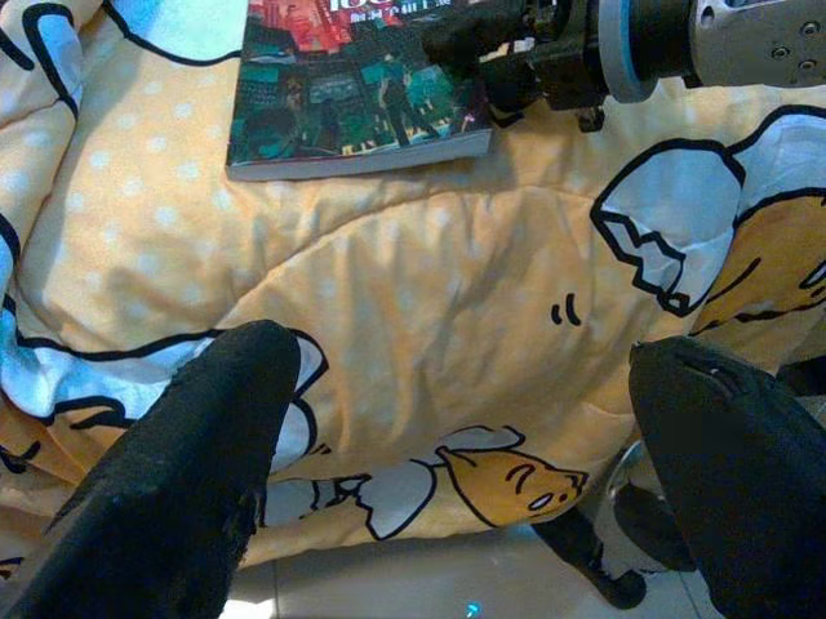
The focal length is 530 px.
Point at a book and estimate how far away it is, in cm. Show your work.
Position in the image: (340, 93)
Edges: (236, 90), (483, 90)
Size in pixels = 483 - 236 = 247 px
Actual size ≈ 14.1 cm
Distance from the camera = focal length * actual size / size in pixels = 530 * 14.1 / 247 = 30.3 cm
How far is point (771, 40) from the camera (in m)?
0.204
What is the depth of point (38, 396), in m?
0.267
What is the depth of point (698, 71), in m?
0.229
